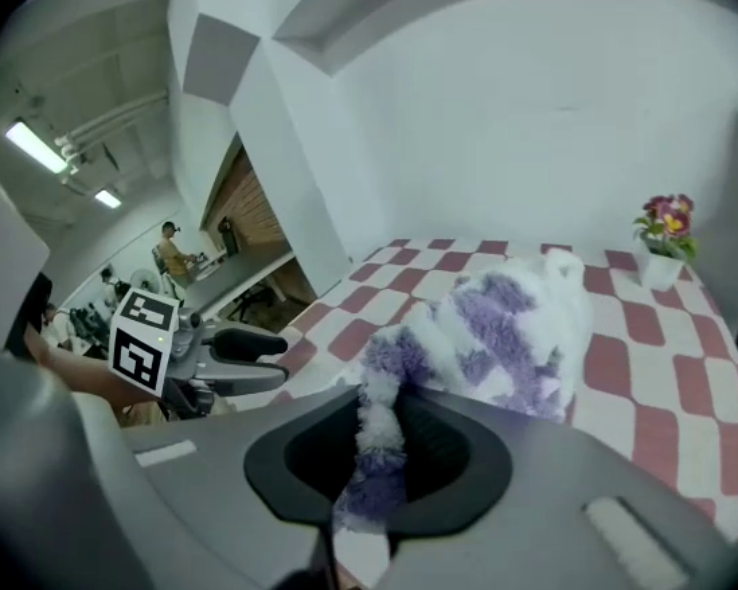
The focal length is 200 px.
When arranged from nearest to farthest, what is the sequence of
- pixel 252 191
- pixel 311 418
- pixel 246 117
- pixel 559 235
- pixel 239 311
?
pixel 311 418, pixel 559 235, pixel 246 117, pixel 252 191, pixel 239 311

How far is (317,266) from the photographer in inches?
33.35

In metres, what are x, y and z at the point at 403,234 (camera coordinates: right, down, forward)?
(0.121, -0.211, 0.678)

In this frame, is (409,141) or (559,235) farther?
(409,141)

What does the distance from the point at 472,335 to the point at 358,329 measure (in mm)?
267

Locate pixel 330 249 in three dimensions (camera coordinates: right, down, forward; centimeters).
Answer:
(-13.6, -15.8, 68.7)

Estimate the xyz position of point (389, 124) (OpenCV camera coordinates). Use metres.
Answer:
(0.050, -0.473, 0.456)

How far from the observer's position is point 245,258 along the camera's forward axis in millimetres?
1446

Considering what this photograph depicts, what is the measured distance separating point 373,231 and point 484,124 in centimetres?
47.2

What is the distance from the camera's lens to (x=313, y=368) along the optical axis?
30.9cm

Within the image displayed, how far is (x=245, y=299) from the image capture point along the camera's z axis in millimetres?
2471

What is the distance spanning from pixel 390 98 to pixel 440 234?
41.5 centimetres

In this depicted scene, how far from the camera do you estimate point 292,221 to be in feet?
2.466

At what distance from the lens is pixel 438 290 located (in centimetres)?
35.9

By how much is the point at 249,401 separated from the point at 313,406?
306 mm

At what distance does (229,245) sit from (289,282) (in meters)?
1.023

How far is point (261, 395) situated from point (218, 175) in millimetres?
1742

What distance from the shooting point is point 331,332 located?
0.368m

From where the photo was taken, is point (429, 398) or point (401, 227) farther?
point (401, 227)

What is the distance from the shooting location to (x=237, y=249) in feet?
6.975

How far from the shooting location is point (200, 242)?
3667 millimetres

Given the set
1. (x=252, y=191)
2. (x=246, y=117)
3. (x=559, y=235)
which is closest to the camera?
(x=559, y=235)
